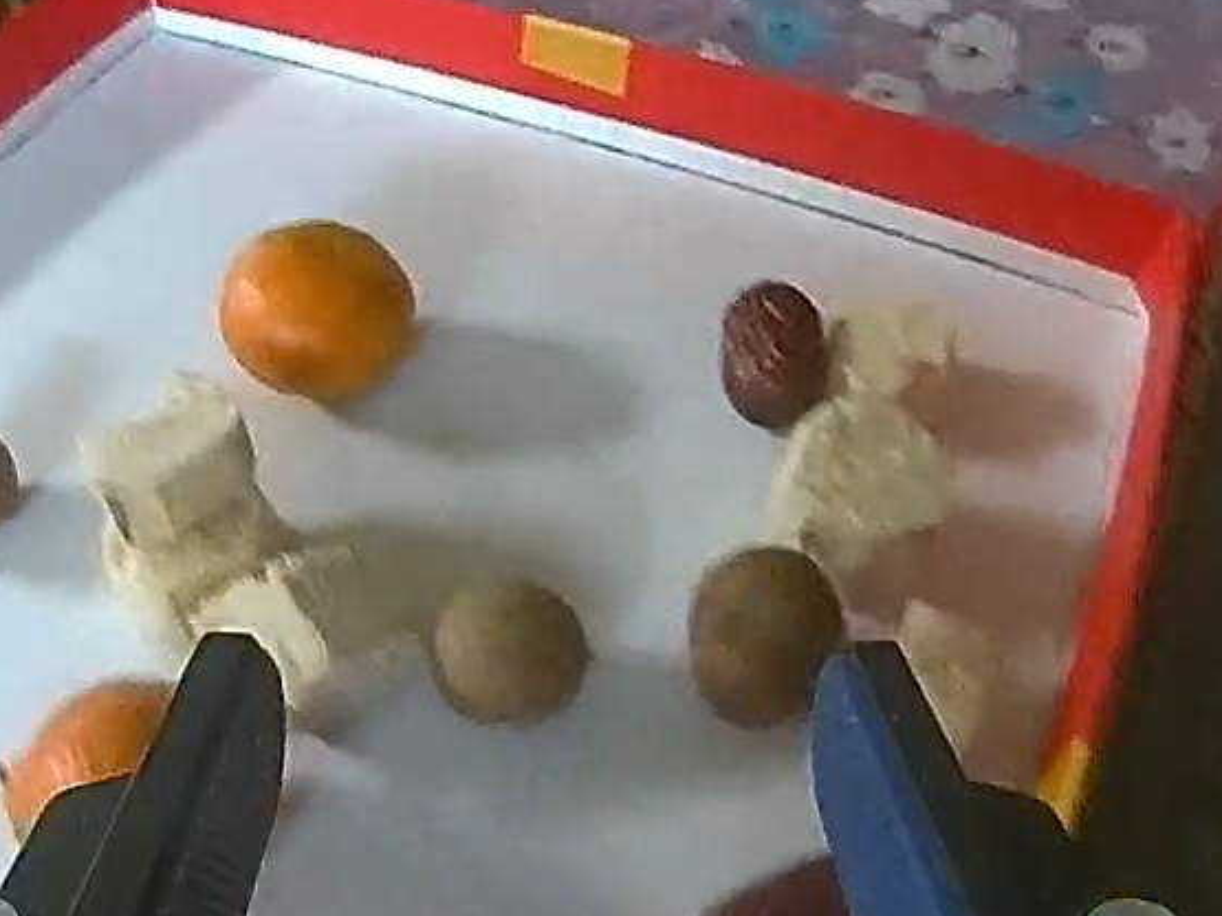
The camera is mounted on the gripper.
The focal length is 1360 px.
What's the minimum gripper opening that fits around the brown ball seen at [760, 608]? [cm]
~2.2cm
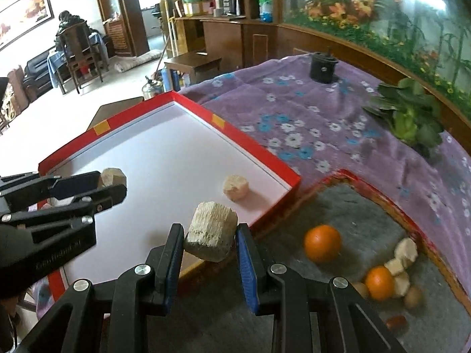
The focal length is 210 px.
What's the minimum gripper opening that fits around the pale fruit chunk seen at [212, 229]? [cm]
~2.5cm
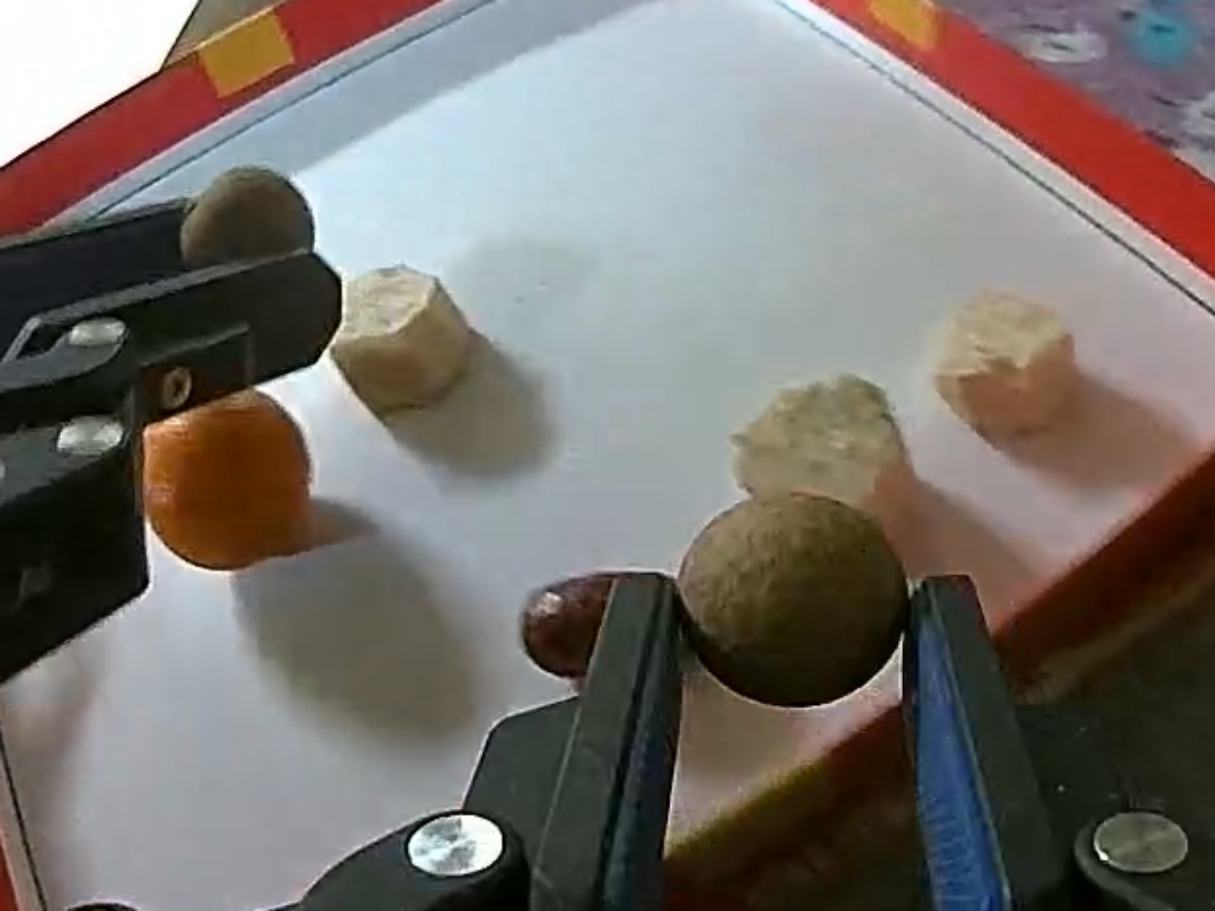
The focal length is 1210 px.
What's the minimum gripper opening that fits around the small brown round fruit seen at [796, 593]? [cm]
~2.2cm
